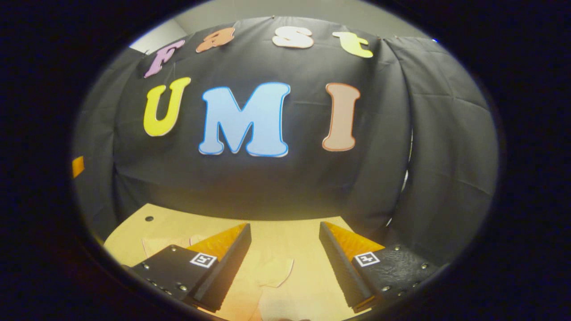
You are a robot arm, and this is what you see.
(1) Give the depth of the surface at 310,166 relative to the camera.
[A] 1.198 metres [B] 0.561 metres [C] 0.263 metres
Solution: B
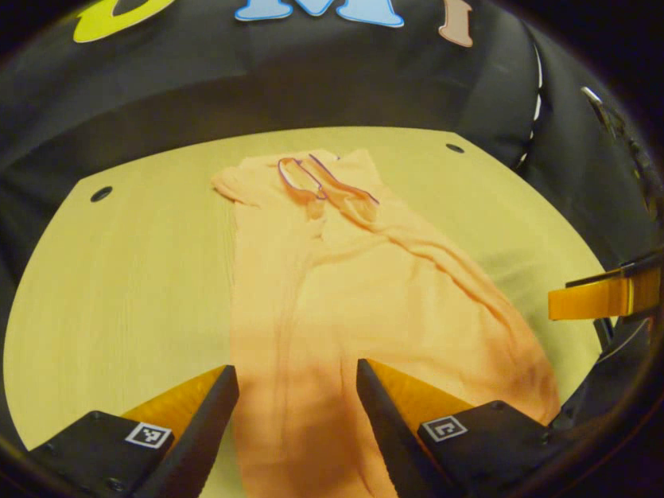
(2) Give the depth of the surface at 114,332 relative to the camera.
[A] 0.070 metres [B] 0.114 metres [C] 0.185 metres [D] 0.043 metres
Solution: C
